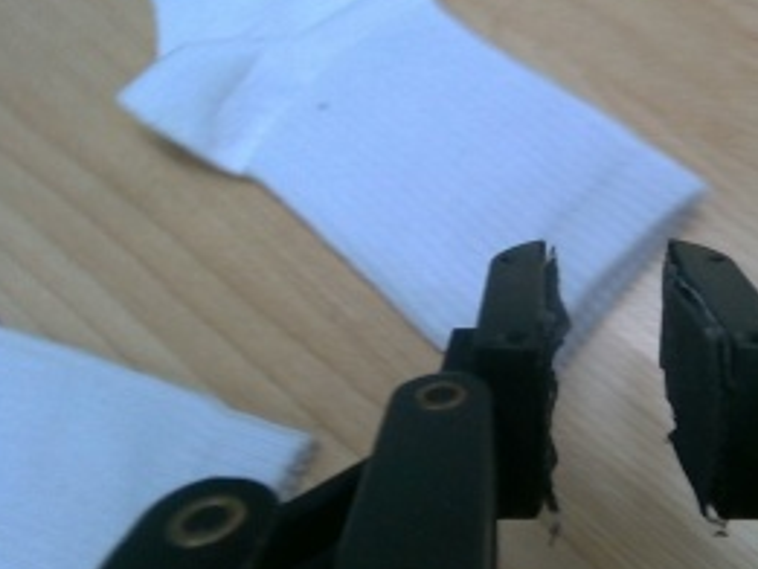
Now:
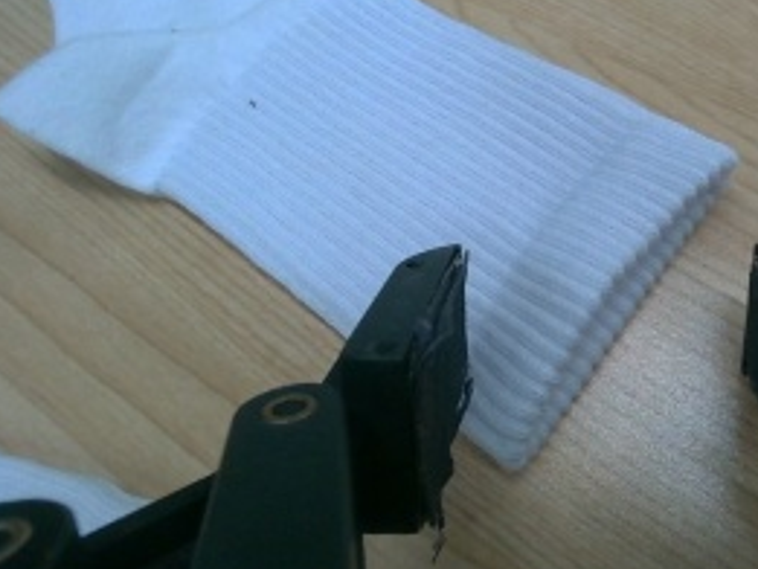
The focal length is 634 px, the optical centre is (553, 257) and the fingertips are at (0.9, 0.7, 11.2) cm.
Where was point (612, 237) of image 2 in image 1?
[601, 244]
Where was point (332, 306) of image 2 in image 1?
[382, 278]
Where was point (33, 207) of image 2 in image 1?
[145, 177]
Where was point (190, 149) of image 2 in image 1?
[272, 140]
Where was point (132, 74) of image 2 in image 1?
[228, 77]
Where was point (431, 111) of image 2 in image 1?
[467, 125]
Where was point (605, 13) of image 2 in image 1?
[616, 46]
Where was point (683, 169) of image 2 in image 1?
[661, 194]
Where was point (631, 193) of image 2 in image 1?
[619, 209]
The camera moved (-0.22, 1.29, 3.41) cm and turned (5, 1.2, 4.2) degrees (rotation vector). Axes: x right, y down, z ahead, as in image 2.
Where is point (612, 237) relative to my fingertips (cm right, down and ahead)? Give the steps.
Same point in image 1: (601, 244)
Lens distortion: small
Corrected for the turn = (601, 244) rotated by (-5, -1.2, -4.2) degrees = (589, 296)
Disparity in y = 296 - 237 = 59 px
Pixels from centre = 296 - 257 = 39 px
Depth = (focal length × move down - pixels from centre × move ahead) / disparity = (634 × 1.29 - 39 × 3.41) / 59 = (817.86 - 132.99) / 59 = 684.87 / 59 = 11.6 cm
Right of the camera = (x - centre x) × depth / focal length = (612 - 553) × 11.6 / 634 = 1.1 cm
Down from the camera = (y - centre y) × depth / focal length = (237 - 257) × 11.6 / 634 = -0.4 cm
From the fingertips = (right, down, depth) - fingertips = (1.1, -0.4, 11.6) - (0.9, 0.7, 11.2) = (0.2, -1.1, 0.4) cm
Would the fingertips close on that exact spot? maybe
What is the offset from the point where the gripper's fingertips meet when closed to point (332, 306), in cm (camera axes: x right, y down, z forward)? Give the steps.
Same point in image 1: (382, 278)
Lens distortion: small
Corrected for the turn = (382, 278) rotated by (-5, -1.2, -4.2) degrees = (370, 347)
Disparity in y = 347 - 306 = 41 px
Pixels from centre = 347 - 257 = 90 px
Depth = (focal length × move down - pixels from centre × move ahead) / disparity = (634 × 1.29 - 90 × 3.41) / 41 = (817.86 - 306.9) / 41 = 510.96 / 41 = 12.5 cm
Right of the camera = (x - centre x) × depth / focal length = (332 - 553) × 12.5 / 634 = -4.4 cm
Down from the camera = (y - centre y) × depth / focal length = (306 - 257) × 12.5 / 634 = 1.0 cm
From the fingertips = (right, down, depth) - fingertips = (-4.4, 1.0, 12.5) - (0.9, 0.7, 11.2) = (-5.3, 0.3, 1.3) cm
Would the fingertips close on that exact spot? no
